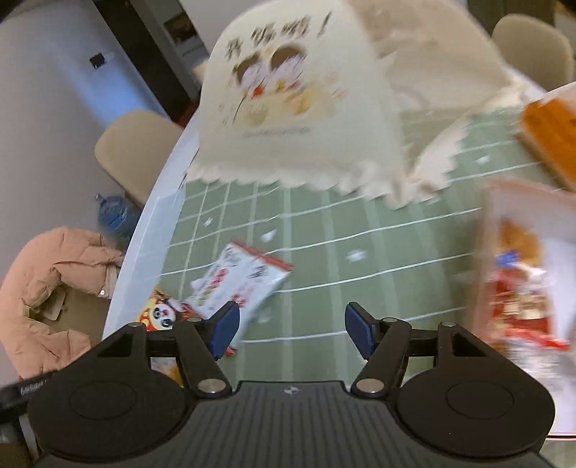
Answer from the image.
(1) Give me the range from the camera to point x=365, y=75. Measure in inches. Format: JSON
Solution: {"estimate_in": 10.1}
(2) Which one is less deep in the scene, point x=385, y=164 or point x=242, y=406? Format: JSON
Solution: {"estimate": "point x=242, y=406"}
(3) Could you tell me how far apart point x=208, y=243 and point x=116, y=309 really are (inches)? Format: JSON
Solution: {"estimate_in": 7.7}
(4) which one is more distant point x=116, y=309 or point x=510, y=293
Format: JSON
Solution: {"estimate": "point x=116, y=309"}
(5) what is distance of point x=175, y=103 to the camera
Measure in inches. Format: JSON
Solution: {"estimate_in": 122.2}
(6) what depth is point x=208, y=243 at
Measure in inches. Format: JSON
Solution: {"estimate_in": 13.7}
